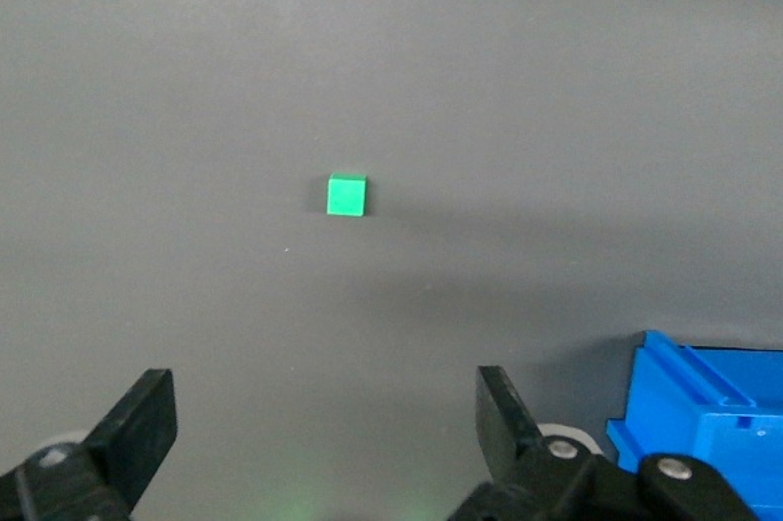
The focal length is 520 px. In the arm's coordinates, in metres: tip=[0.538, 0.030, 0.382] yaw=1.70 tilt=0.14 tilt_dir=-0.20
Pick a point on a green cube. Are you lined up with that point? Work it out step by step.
Green cube: pixel (348, 187)
Going straight down, the gripper lands at: (365, 190)
Offset right in the image: about -0.017 m
Offset up in the image: about 0.003 m
Image right, in the arm's axes = (cos(yaw), sin(yaw)) = (cos(1.70), sin(1.70)) = (-0.129, 0.992)
Image up, in the arm's axes = (-sin(yaw), cos(yaw)) = (-0.992, -0.129)
Move = offset right * image right + offset up * image up = -0.017 * (-0.129, 0.992) + 0.003 * (-0.992, -0.129) = (-0.001, -0.017) m
Goal = tip + move = (0.538, 0.030) + (-0.001, -0.017) = (0.537, 0.013) m
Distance to move = sqrt((-0.001)^2 + (-0.017)^2) = 0.017 m
Lined up (within 0.02 m)? 0.017 < 0.02, so yes
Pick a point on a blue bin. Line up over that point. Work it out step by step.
Blue bin: pixel (704, 404)
Going straight down, the gripper lands at: (365, 190)
Offset right in the image: about 0.301 m
Offset up in the image: about -0.180 m
Image right, in the arm's axes = (cos(yaw), sin(yaw)) = (cos(1.70), sin(1.70)) = (-0.129, 0.992)
Image up, in the arm's axes = (-sin(yaw), cos(yaw)) = (-0.992, -0.129)
Move = offset right * image right + offset up * image up = 0.301 * (-0.129, 0.992) + (-0.180) * (-0.992, -0.129) = (0.140, 0.322) m
Goal = tip + move = (0.538, 0.030) + (0.140, 0.322) = (0.678, 0.352) m
Distance to move = sqrt(0.140^2 + 0.322^2) = 0.351 m
Already lined up (within 0.02 m)? 0.351 >= 0.02, so no
